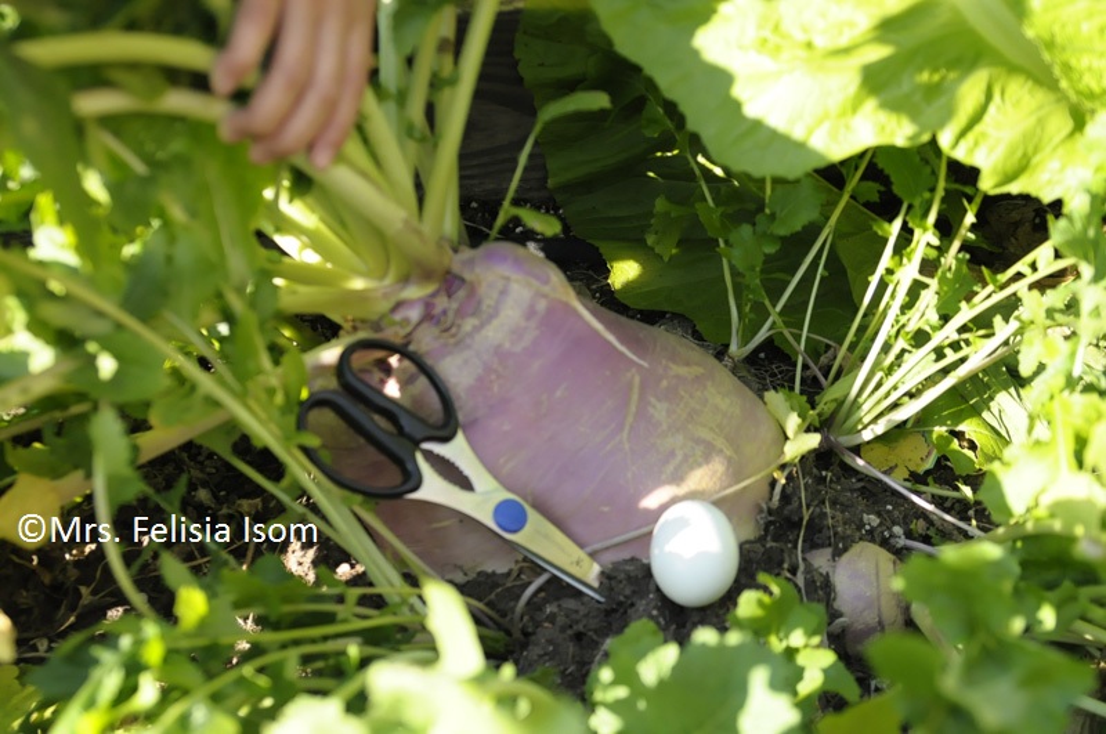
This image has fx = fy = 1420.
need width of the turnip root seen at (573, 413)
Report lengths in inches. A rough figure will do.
6 in
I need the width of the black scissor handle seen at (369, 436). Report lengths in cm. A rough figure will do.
4 cm
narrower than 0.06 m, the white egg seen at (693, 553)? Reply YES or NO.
YES
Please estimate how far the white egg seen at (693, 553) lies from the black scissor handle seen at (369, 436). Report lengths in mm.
175 mm
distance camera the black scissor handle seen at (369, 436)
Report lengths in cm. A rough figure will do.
72 cm
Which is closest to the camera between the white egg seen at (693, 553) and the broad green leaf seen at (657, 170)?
The white egg
